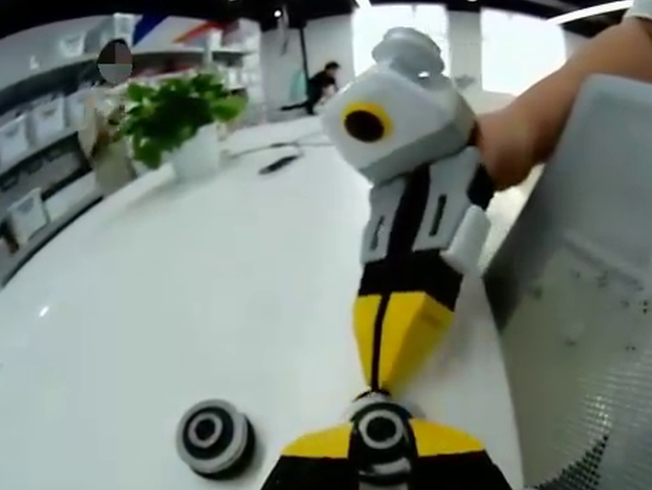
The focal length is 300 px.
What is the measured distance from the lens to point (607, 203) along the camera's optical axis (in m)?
0.129

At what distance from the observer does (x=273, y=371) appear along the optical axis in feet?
0.567

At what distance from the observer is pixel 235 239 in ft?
1.141

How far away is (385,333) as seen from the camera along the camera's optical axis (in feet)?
0.437

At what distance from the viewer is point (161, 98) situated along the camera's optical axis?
1.995 feet

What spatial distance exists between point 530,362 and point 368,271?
0.438ft

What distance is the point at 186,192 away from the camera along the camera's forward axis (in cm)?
62.4

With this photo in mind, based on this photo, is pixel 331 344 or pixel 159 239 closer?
pixel 331 344

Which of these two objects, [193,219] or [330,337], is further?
[193,219]

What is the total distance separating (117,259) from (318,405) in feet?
1.334

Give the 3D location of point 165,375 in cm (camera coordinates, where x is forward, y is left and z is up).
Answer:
(18.0, 11.9, -8.7)

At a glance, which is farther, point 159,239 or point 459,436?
point 159,239

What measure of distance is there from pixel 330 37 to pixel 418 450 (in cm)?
511.1

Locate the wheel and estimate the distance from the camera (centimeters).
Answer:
[381, 431], 11.1 centimeters

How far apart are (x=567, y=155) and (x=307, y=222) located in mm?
275

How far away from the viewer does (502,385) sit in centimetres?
13.3

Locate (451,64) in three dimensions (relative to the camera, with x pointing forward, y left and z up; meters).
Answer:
(3.959, -1.827, 3.000)

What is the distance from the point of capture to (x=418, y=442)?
0.081m
